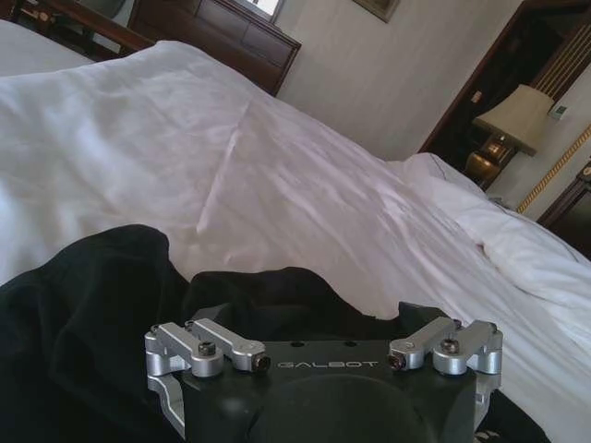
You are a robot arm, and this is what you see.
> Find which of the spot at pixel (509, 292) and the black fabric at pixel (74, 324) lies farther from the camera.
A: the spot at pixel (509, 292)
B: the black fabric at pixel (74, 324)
A
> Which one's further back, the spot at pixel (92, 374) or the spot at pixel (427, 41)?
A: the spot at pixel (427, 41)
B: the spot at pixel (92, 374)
A
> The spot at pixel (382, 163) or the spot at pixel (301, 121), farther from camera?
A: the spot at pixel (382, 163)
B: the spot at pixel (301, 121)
A
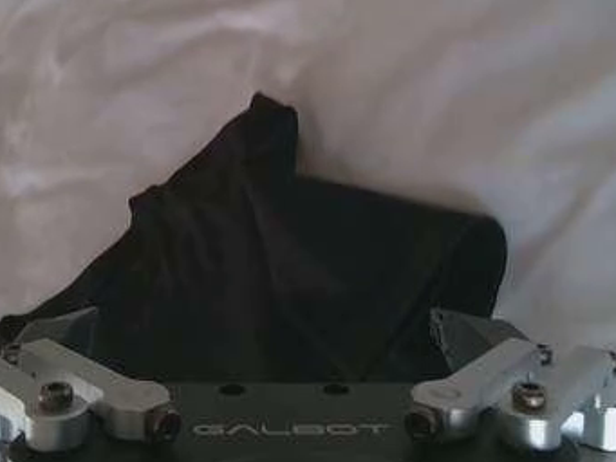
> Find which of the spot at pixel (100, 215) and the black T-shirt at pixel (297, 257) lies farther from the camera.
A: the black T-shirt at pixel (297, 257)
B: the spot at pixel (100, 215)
B
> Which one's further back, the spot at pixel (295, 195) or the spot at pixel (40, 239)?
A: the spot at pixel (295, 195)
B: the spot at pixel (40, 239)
B
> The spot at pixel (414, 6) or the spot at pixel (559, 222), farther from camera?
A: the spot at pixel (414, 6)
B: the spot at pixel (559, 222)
A
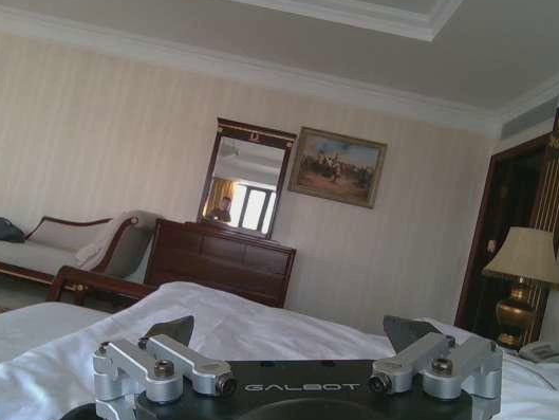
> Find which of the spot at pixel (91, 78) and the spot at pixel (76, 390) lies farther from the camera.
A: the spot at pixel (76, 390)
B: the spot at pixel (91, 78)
B
